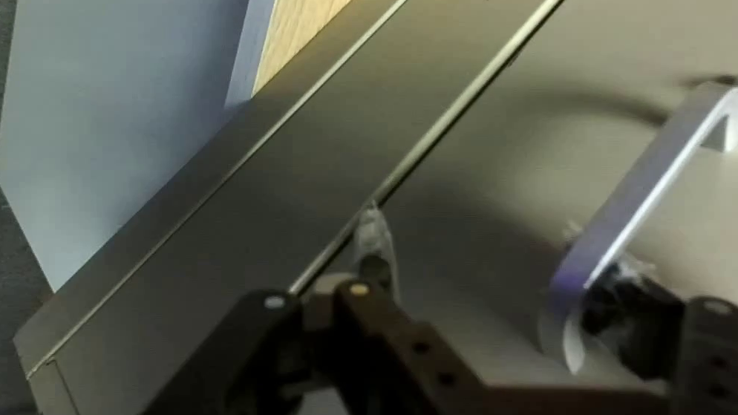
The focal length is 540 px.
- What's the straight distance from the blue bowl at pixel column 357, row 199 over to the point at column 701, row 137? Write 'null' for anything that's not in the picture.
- null
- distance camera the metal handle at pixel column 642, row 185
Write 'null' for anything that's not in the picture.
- Approximately 5.6 inches.
